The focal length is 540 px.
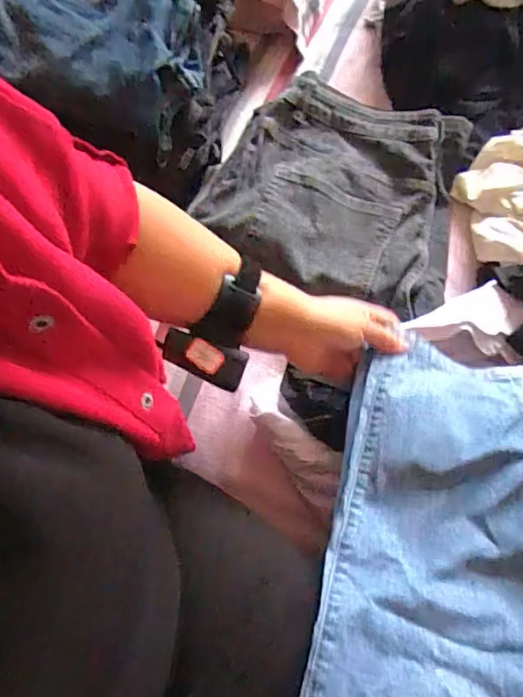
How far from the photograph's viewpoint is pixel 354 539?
40.5cm

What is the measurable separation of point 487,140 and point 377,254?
0.219 m

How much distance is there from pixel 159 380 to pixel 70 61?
0.382 metres

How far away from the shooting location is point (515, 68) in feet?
2.236

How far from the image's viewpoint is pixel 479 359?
0.535 meters

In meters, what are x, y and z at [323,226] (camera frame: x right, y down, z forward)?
(0.071, -0.140, 0.615)

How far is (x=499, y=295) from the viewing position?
1.817ft

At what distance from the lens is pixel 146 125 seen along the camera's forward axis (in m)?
0.543

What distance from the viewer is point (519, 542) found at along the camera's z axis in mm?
392

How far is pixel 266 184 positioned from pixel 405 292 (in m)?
0.205

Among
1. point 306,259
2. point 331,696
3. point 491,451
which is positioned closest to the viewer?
point 331,696

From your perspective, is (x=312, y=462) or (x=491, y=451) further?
(x=312, y=462)

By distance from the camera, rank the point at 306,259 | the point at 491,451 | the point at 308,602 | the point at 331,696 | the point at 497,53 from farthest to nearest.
the point at 497,53 > the point at 306,259 > the point at 491,451 > the point at 308,602 > the point at 331,696

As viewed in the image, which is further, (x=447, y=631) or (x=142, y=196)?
(x=142, y=196)

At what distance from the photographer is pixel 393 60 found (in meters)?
0.730

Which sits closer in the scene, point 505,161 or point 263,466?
point 263,466

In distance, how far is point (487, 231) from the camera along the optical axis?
2.058 feet

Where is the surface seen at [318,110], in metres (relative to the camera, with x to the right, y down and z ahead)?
(0.071, -0.299, 0.675)

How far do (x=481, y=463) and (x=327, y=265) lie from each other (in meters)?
0.275

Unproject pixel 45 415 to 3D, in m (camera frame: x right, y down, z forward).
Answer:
(-0.091, 0.028, 0.226)

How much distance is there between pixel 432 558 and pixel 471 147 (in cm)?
50.6

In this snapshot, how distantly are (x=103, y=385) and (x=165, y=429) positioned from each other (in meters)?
0.077

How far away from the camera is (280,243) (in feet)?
1.971
